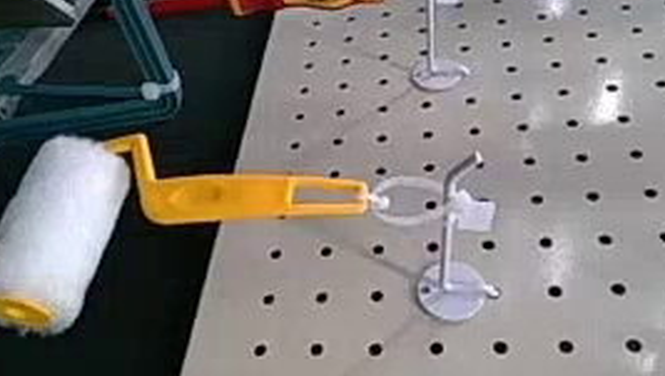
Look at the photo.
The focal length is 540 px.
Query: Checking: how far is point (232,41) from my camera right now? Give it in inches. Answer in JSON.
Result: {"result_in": 19.8}
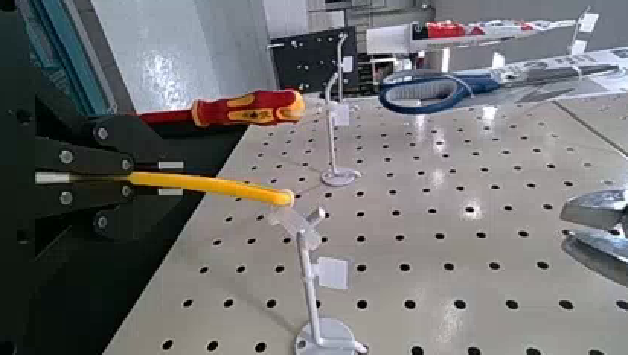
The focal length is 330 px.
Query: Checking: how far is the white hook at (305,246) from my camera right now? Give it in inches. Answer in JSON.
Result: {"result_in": 5.2}
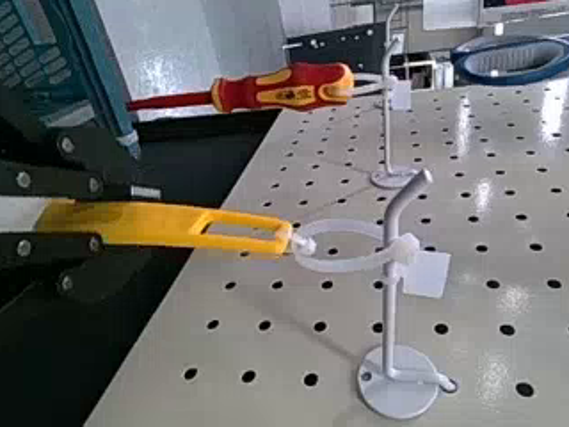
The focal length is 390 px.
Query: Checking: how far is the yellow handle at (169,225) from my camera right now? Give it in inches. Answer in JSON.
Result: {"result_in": 4.7}
